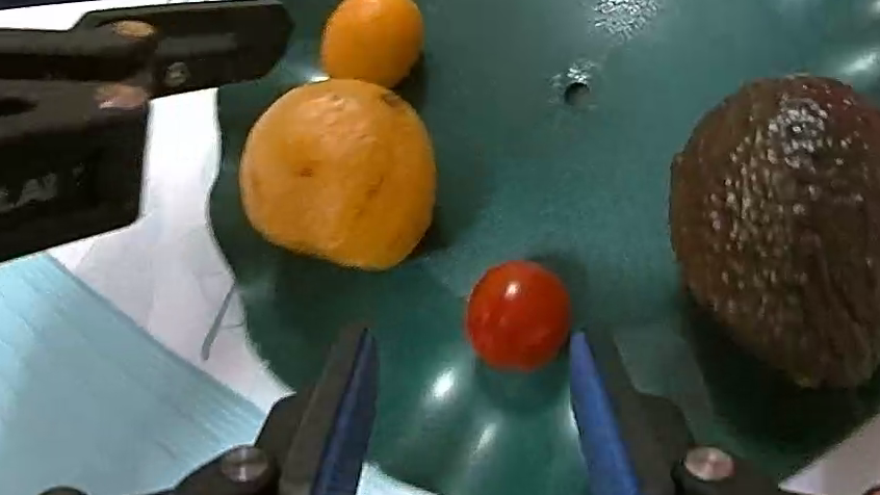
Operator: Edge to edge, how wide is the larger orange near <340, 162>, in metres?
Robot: ~0.052 metres
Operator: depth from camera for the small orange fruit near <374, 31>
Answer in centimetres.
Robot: ~19.1 centimetres
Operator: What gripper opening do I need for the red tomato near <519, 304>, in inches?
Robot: ~1.0 inches
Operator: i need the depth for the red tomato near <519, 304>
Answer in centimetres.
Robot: ~15.2 centimetres
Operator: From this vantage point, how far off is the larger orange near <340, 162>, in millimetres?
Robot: ~152 millimetres
